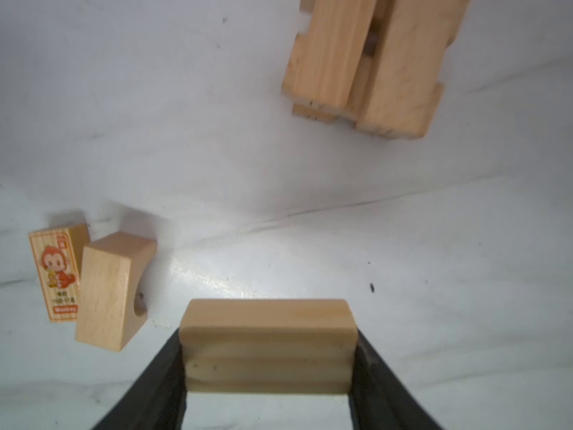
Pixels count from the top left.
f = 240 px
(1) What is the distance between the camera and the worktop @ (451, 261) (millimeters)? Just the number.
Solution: 167
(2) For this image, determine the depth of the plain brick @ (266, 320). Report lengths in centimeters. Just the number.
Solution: 8.3
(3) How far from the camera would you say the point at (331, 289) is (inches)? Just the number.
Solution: 6.6
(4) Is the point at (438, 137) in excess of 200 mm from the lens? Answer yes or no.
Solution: No.
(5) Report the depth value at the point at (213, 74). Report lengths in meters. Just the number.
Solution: 0.140
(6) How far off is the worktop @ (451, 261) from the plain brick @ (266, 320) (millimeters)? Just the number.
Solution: 141
